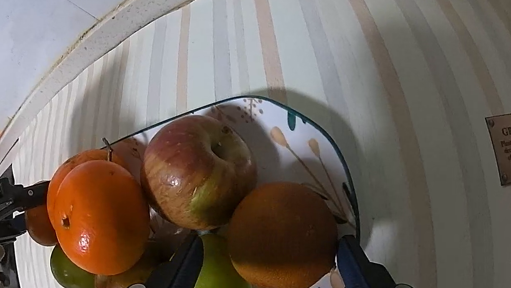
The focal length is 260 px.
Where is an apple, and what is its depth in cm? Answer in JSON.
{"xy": [197, 170], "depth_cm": 11.8}
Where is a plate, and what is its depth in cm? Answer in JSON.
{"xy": [290, 147], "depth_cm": 15.5}
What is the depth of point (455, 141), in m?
0.14
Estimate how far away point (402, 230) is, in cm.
14.1
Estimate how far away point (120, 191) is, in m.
0.11
